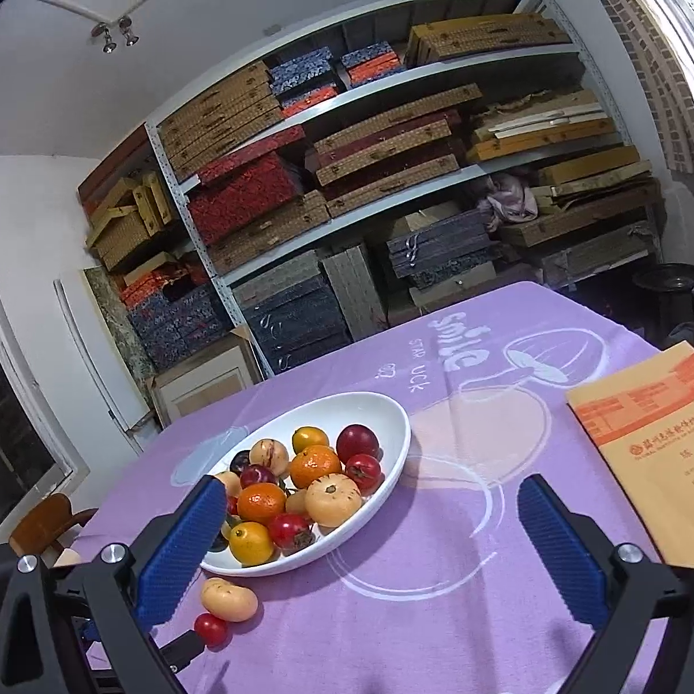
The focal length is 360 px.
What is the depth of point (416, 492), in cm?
28.5
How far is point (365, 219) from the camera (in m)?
1.29
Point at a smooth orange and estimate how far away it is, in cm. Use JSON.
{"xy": [314, 462], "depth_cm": 30.4}
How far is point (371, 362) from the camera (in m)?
0.61
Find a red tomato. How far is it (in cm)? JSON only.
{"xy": [211, 629], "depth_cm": 19.4}
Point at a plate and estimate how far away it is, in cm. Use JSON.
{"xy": [375, 409], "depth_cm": 38.2}
